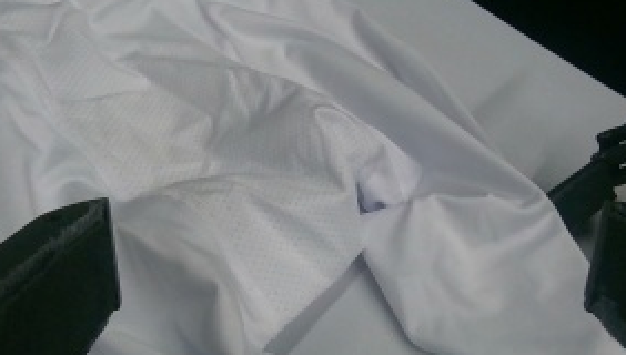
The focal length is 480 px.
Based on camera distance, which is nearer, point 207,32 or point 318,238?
point 318,238

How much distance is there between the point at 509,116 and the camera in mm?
354

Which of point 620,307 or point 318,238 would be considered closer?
point 620,307

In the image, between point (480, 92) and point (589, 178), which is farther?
point (480, 92)

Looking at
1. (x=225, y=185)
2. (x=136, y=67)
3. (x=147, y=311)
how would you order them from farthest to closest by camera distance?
(x=136, y=67)
(x=225, y=185)
(x=147, y=311)

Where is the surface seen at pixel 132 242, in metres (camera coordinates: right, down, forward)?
(-0.056, 0.020, 0.147)

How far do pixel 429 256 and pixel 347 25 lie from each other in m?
0.198

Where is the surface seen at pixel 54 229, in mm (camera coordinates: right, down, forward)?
(-37, 8, 69)

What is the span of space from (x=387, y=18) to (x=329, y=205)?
0.865 ft

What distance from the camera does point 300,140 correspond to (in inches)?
7.87

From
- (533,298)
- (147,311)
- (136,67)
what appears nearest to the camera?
(147,311)

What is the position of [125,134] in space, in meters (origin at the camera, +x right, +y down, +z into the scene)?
(-0.080, -0.018, 0.205)

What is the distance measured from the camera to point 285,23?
311 mm

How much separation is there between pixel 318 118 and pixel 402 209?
5.3 centimetres

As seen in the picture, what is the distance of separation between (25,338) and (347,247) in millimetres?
137

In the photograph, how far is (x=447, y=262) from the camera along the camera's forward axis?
0.198 meters

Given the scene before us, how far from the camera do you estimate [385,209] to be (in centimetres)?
21.0

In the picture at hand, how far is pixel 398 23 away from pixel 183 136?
250 mm

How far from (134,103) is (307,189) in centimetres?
9.6

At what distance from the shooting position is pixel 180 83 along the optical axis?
0.788 ft

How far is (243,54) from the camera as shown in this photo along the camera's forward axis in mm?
289

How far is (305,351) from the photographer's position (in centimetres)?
16.8

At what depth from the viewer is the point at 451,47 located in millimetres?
405
